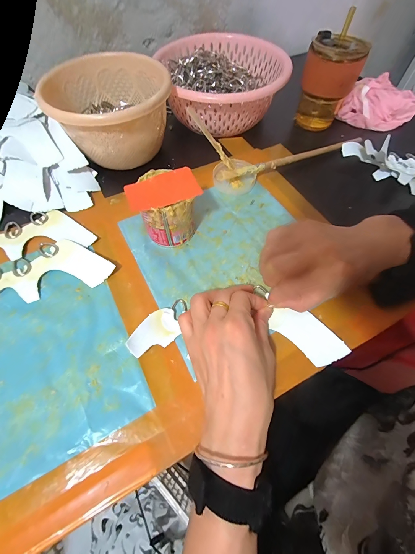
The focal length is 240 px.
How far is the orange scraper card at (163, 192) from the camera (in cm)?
27.0
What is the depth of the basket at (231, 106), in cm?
43.7
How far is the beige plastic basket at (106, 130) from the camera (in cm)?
37.1
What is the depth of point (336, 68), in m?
0.370
